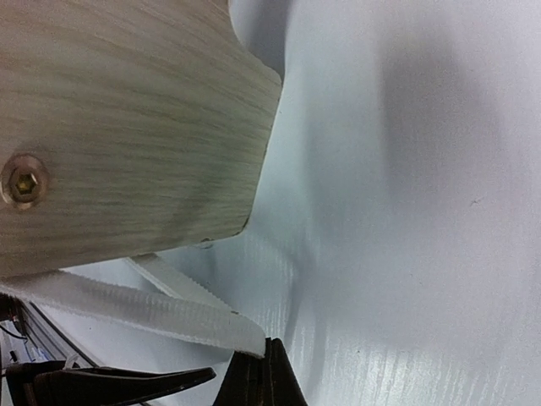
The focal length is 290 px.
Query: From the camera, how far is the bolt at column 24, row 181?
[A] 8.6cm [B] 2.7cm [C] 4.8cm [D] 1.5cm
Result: [C] 4.8cm
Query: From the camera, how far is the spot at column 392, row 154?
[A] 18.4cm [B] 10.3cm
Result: [B] 10.3cm
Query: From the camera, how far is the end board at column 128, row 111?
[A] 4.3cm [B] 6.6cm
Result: [B] 6.6cm
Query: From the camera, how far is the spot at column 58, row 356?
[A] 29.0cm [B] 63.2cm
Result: [A] 29.0cm
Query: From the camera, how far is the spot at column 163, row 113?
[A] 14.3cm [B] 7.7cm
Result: [B] 7.7cm
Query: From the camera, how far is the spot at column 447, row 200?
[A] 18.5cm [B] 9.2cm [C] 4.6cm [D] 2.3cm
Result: [B] 9.2cm
